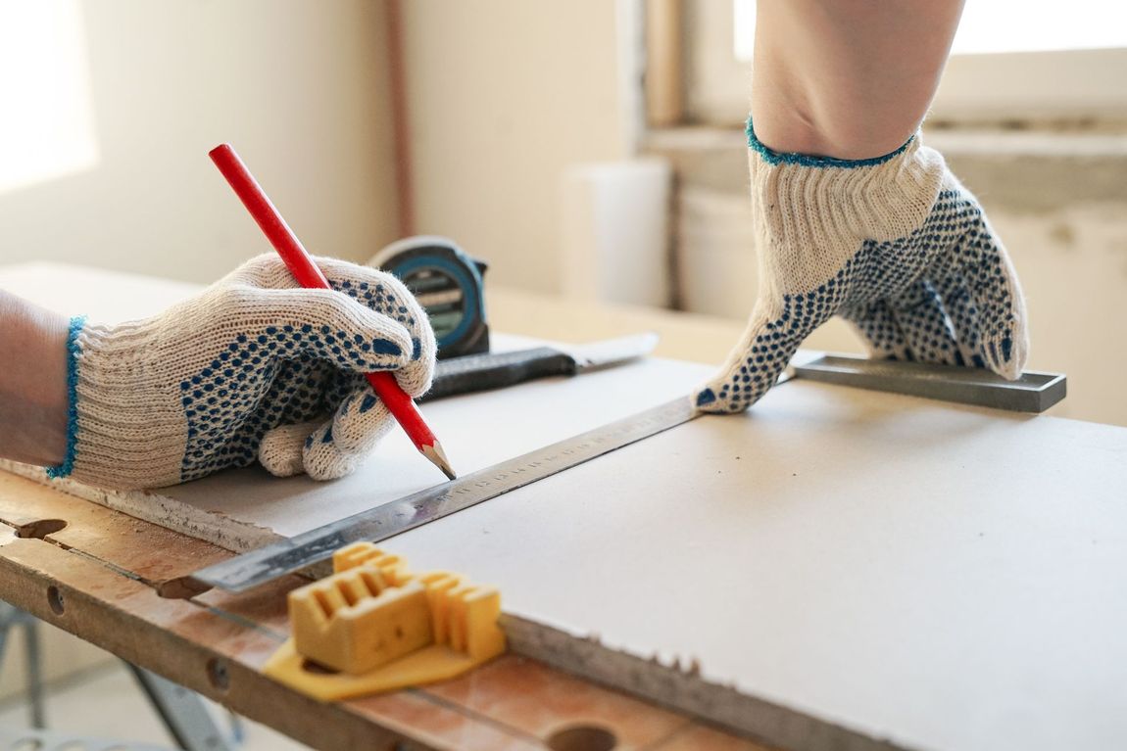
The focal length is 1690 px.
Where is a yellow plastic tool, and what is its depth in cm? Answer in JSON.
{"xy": [384, 629], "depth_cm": 58.7}
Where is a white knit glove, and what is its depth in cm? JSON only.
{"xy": [246, 380], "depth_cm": 71.8}
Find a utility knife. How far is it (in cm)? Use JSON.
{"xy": [533, 365], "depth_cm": 89.7}
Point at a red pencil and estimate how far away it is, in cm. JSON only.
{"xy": [319, 280], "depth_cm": 73.8}
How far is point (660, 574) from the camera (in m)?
0.624
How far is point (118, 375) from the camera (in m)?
0.709
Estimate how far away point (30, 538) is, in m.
0.710
